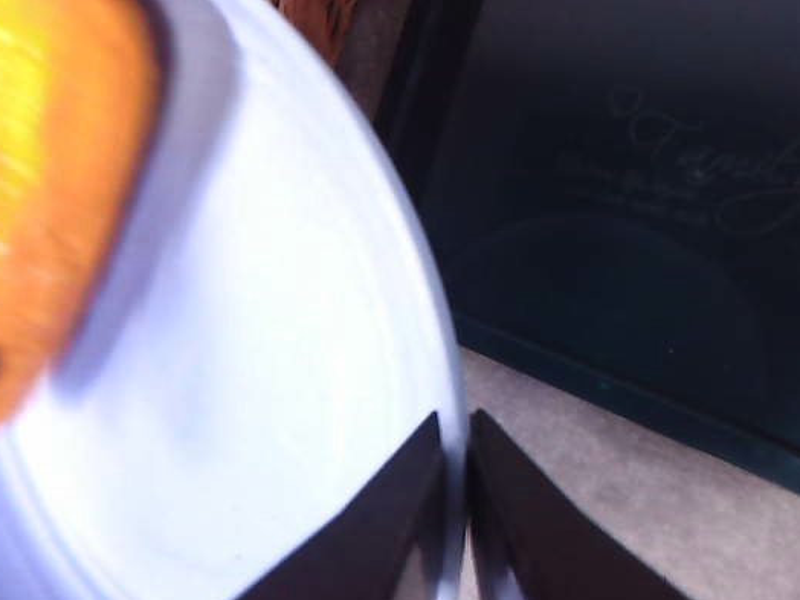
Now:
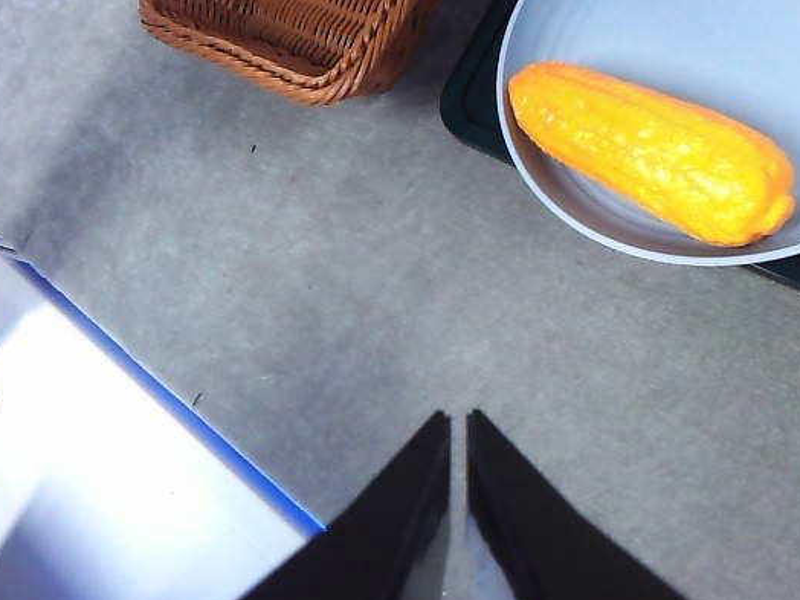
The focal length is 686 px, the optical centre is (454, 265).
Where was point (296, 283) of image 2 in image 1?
hidden
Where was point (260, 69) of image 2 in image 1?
hidden
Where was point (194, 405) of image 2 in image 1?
out of view
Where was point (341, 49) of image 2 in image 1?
hidden
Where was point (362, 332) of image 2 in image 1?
hidden
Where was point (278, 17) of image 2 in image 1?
hidden
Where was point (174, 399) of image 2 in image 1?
out of view
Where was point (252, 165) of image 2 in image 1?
hidden
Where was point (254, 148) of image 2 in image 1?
hidden
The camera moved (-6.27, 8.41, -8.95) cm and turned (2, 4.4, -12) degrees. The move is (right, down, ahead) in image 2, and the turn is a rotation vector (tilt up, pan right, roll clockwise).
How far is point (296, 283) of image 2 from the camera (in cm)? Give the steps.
Match in image 1: hidden, so can't triangulate
Depth ≈ 39.0 cm
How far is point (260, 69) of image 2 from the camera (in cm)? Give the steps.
Match in image 1: hidden, so can't triangulate
Depth ≈ 36.1 cm
